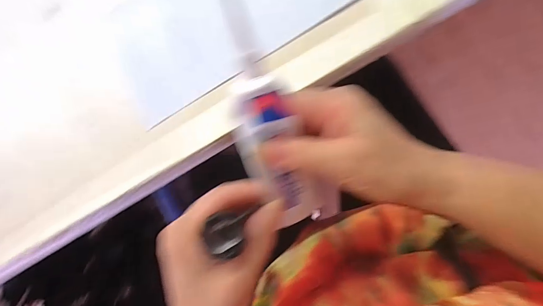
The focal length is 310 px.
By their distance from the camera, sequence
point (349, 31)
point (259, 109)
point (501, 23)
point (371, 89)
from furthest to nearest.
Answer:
point (501, 23) → point (371, 89) → point (349, 31) → point (259, 109)

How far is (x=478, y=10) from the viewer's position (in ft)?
2.830

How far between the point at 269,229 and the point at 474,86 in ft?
3.289

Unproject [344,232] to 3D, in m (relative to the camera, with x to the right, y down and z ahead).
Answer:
(0.078, 0.084, 0.335)

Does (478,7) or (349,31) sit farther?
(478,7)

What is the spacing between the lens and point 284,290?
332 millimetres

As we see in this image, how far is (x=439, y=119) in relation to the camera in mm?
1004

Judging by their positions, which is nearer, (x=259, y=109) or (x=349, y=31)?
(x=259, y=109)

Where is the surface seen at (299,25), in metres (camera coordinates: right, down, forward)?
(0.023, -0.104, 0.248)

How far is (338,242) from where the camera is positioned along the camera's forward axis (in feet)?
1.078

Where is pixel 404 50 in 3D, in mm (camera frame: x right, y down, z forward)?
(426, -327, 969)

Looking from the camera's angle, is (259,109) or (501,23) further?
(501,23)

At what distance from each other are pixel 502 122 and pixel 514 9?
1.047 ft

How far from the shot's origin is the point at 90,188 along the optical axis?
0.915 ft

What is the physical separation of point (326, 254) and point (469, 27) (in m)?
0.910

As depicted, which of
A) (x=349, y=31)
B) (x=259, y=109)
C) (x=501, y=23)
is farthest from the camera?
(x=501, y=23)

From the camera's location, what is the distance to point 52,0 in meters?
0.294

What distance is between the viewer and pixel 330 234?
341 mm

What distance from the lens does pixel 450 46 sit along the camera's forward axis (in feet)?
3.062

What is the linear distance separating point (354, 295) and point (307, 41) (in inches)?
8.39

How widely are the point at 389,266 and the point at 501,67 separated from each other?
3.002 ft

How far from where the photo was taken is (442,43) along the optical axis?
0.938 meters

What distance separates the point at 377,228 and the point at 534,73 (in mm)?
873
